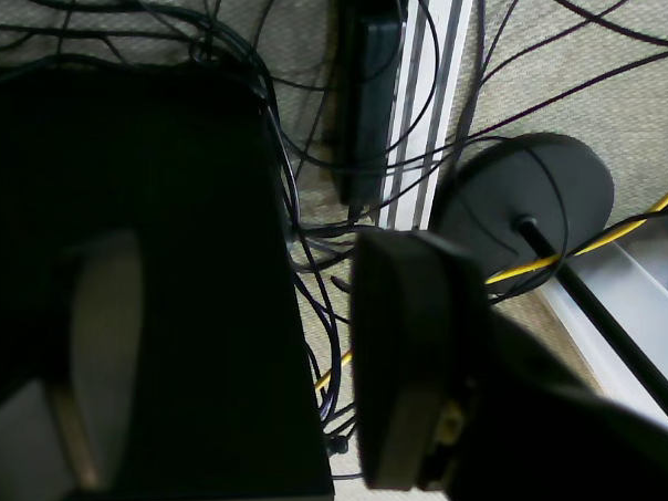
depth of the point at (167, 323): 29 cm
the point at (596, 177) depth: 71 cm
closest to lens, the point at (442, 79) or the point at (159, 116): the point at (159, 116)
camera depth of the point at (244, 452): 24 cm
the point at (221, 225) depth value: 37 cm
